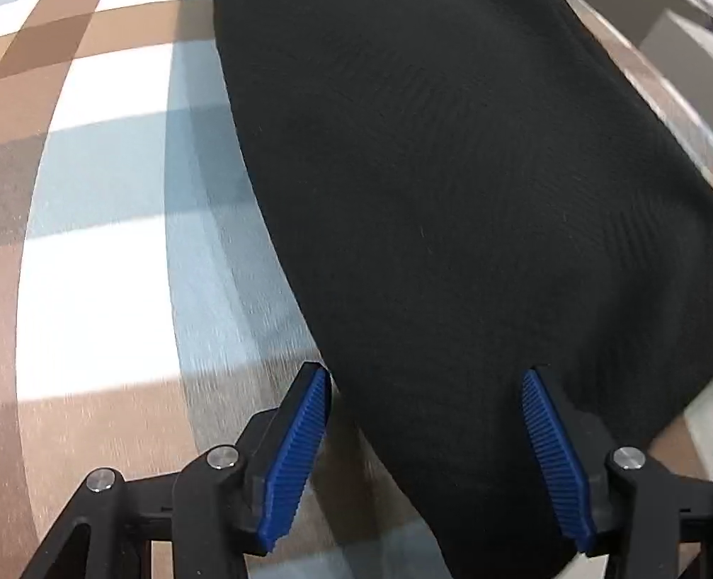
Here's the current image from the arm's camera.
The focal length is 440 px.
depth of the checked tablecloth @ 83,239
16.3 centimetres

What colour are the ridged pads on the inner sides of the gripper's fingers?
Blue

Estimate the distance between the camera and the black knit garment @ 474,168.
17.3 centimetres

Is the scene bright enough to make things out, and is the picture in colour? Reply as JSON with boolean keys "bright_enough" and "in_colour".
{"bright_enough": true, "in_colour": true}

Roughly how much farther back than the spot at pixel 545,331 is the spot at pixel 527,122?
5.1 centimetres

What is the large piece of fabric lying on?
It is lying on a surface with a checked pattern.

